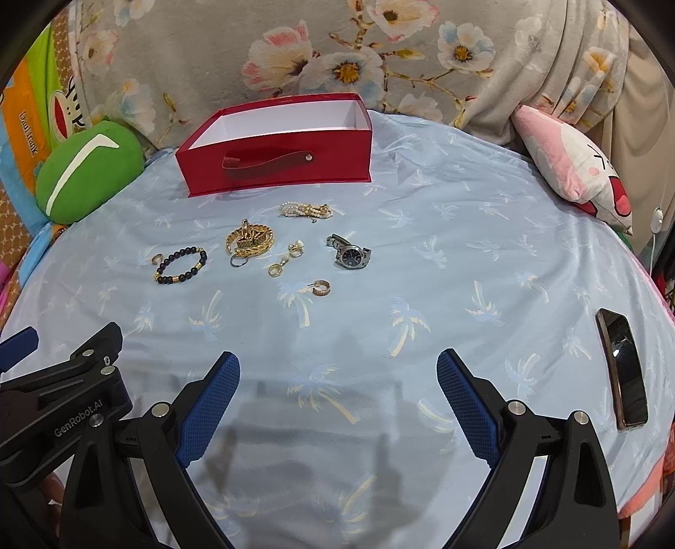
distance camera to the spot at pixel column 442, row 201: 36.6 cm
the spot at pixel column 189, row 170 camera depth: 36.0 cm
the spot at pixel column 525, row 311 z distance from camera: 22.4 cm
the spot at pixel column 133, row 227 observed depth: 34.3 cm
